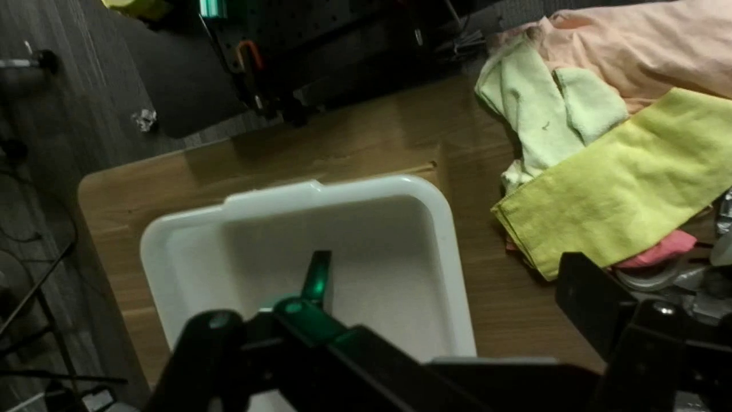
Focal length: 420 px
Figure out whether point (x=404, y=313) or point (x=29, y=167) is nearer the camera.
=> Point (x=404, y=313).
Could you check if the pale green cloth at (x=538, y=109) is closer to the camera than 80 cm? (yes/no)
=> Yes.
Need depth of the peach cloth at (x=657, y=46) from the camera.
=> 53.5 cm.
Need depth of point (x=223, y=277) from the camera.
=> 44.2 cm.
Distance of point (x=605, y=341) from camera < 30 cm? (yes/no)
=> Yes.
